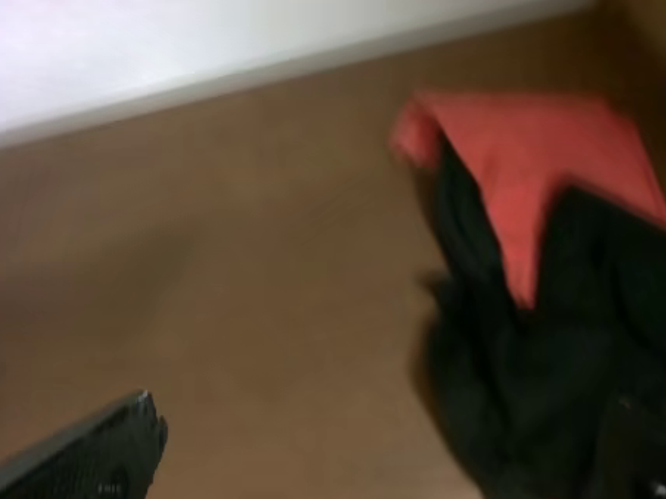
Distance from the fingertips to the black garment near [643, 331]: 12.5 in.
